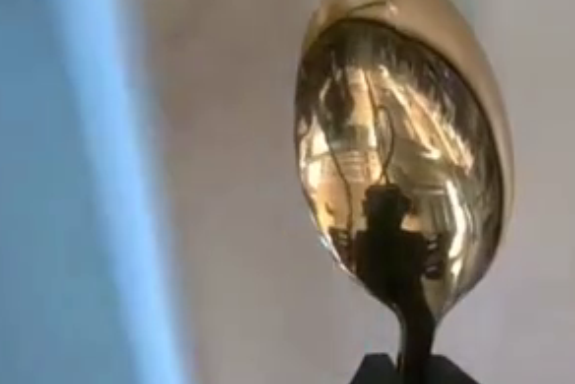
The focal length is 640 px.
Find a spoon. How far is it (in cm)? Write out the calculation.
Location: (402, 134)
Opposite edges: (309, 207), (509, 141)
Apparent span = √((509 - 309)² + (207 - 141)²) = 211 px
True span ≈ 3.3 cm
Distance from the camera = focal length × true span / apparent span = 640 × 3.3 / 211 = 10.0 cm
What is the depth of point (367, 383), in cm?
9.3
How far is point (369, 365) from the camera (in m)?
0.102
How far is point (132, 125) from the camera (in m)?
0.191
